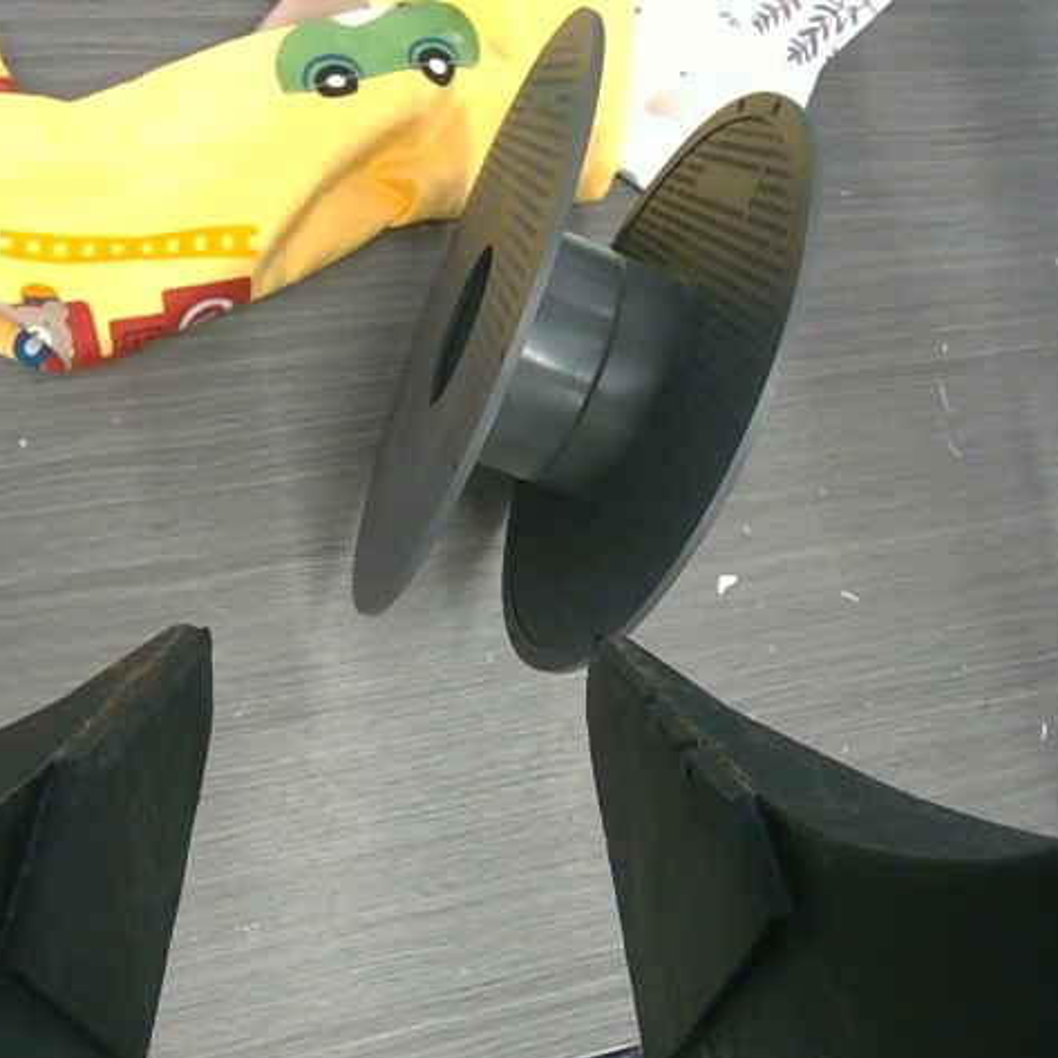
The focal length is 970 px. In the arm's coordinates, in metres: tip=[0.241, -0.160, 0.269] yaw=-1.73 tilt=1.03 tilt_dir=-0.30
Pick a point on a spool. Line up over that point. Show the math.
Spool: at (591, 347)
Spot straight below the gripper: (257, 674)
Error right in the image ~ 0.084 m
Error up in the image ~ 0.095 m
Image right, in the arm's axes = (cos(yaw), sin(yaw)) = (cos(-1.73), sin(-1.73)) = (-0.159, -0.987)
Image up, in the arm's axes = (-sin(yaw), cos(yaw)) = (0.987, -0.159)
Move = error right * image right + error up * image up = 0.084 * (-0.159, -0.987) + 0.095 * (0.987, -0.159) = (0.080, -0.098) m
New position = tip + move = (0.241, -0.160) + (0.080, -0.098) = (0.321, -0.258) m
Length of the move = sqrt(0.080**2 + (-0.098)**2) = 0.127 m
Already lined up (within 0.02 m)? 0.127 >= 0.02, so no
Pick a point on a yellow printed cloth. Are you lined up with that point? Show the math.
Yellow printed cloth: at (99, 218)
Spot straight below the gripper: (257, 674)
Error right in the image ~ -0.068 m
Error up in the image ~ 0.172 m
Image right, in the arm's axes = (cos(yaw), sin(yaw)) = (cos(-1.73), sin(-1.73)) = (-0.159, -0.987)
Image up, in the arm's axes = (-sin(yaw), cos(yaw)) = (0.987, -0.159)
Move = error right * image right + error up * image up = -0.068 * (-0.159, -0.987) + 0.172 * (0.987, -0.159) = (0.181, 0.040) m
New position = tip + move = (0.241, -0.160) + (0.181, 0.040) = (0.422, -0.120) m
Length of the move = sqrt(0.181**2 + 0.040**2) = 0.185 m
Lined up (within 0.02 m)? 0.185 >= 0.02, so no
